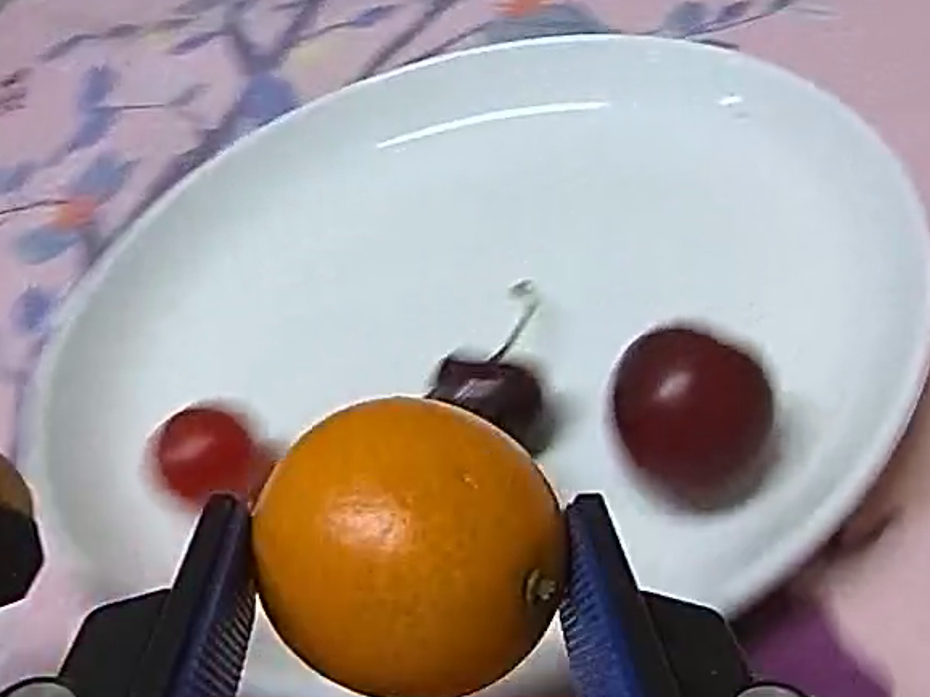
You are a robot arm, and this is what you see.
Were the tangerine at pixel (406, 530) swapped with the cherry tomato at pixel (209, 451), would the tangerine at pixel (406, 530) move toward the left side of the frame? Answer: yes
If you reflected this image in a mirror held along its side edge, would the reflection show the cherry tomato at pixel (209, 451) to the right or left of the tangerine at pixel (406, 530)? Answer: right
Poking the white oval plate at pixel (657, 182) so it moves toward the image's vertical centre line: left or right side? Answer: right
